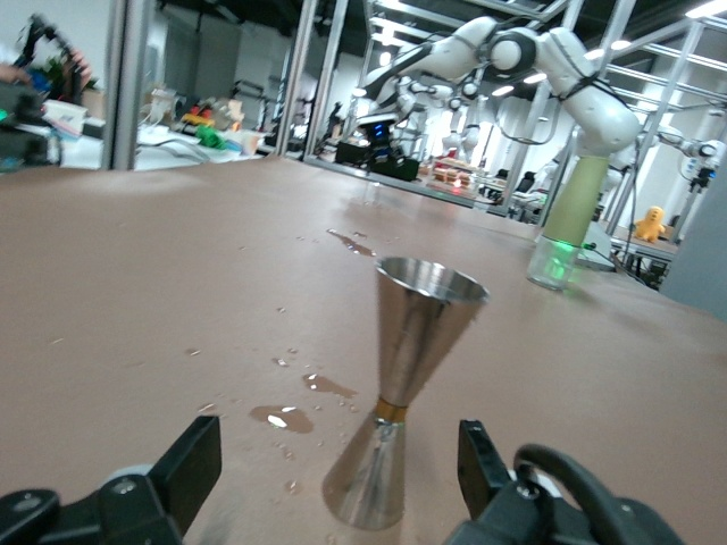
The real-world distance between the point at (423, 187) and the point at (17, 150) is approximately 80.2 in.
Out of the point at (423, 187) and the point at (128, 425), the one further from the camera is the point at (423, 187).
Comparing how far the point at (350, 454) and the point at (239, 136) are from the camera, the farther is the point at (239, 136).
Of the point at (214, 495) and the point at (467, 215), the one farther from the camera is the point at (467, 215).
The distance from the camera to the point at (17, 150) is 25.2 in.
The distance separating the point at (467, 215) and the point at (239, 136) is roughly 35.1 in.
